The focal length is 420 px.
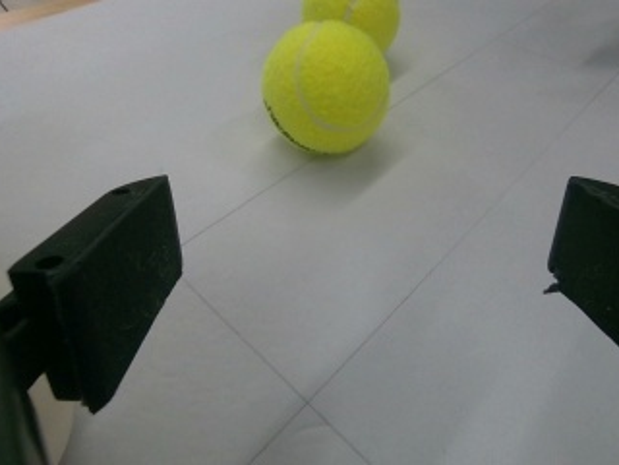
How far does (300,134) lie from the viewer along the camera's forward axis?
20.6 cm

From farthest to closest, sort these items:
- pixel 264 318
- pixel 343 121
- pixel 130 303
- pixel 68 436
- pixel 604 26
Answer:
pixel 604 26
pixel 343 121
pixel 264 318
pixel 68 436
pixel 130 303

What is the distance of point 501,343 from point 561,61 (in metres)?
0.260

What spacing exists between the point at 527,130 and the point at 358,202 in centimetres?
12.3

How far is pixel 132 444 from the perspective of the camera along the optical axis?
0.129 metres

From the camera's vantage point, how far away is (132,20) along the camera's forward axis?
1.144 feet

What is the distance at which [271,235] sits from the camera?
0.186 metres

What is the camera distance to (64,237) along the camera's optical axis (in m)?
0.072

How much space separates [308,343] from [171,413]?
0.049m

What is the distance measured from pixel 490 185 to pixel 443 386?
11.4 centimetres

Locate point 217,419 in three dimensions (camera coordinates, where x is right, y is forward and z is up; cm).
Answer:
(-2.9, 13.3, -5.9)

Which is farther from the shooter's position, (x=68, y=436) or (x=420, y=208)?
(x=420, y=208)

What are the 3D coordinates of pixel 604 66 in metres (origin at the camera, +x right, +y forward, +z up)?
(0.221, 0.297, 0.124)

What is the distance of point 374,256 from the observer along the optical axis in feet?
0.584

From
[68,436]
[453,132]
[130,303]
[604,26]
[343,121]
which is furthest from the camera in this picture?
[604,26]

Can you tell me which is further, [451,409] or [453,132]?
[453,132]

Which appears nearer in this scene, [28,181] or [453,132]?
[28,181]

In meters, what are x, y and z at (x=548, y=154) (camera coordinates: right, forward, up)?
(0.135, 0.226, 0.044)

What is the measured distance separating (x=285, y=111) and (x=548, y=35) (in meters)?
0.271

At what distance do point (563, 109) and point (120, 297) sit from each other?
0.284 meters

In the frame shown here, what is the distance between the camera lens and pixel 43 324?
2.54 inches

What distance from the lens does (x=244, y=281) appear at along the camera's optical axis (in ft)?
0.556

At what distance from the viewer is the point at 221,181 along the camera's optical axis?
211 mm
